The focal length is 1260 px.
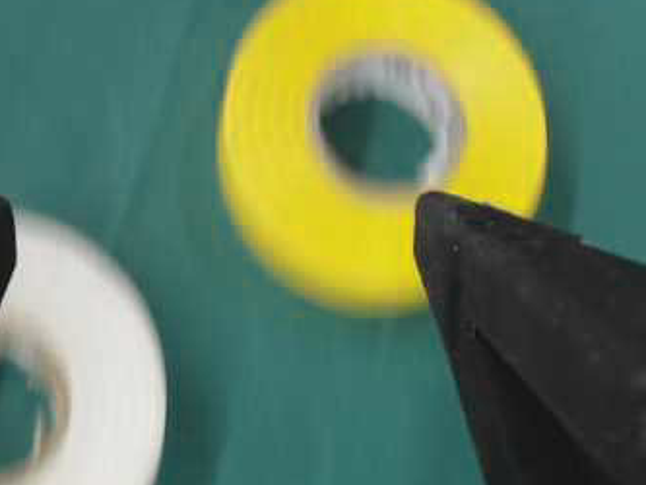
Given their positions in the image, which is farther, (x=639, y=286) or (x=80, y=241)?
(x=80, y=241)

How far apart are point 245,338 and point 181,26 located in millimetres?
79

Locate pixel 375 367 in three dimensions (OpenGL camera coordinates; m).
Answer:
(0.012, -0.028, -0.291)

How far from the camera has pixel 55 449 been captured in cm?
25.4

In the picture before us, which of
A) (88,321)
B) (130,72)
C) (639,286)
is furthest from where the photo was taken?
(130,72)

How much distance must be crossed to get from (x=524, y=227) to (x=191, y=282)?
165mm

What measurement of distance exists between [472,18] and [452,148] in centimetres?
3.2

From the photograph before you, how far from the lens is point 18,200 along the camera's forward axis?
0.29 m

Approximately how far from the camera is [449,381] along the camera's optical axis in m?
0.29

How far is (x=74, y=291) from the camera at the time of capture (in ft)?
0.87

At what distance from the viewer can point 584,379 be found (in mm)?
103

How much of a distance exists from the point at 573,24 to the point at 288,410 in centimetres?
12.4

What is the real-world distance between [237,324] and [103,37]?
7.7cm

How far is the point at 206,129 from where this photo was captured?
300 mm

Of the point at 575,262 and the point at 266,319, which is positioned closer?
the point at 575,262

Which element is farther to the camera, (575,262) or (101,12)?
(101,12)

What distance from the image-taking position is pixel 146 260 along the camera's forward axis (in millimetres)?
288

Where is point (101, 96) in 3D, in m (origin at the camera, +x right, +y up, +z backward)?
(-0.053, 0.035, -0.298)

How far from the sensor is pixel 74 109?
29.6cm

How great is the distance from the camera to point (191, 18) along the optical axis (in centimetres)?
30.7

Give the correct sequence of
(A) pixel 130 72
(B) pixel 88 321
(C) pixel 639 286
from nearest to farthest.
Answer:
(C) pixel 639 286, (B) pixel 88 321, (A) pixel 130 72

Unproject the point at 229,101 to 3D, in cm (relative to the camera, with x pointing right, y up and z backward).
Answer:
(-2.1, 3.2, -28.2)

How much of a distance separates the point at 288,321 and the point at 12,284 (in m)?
0.06
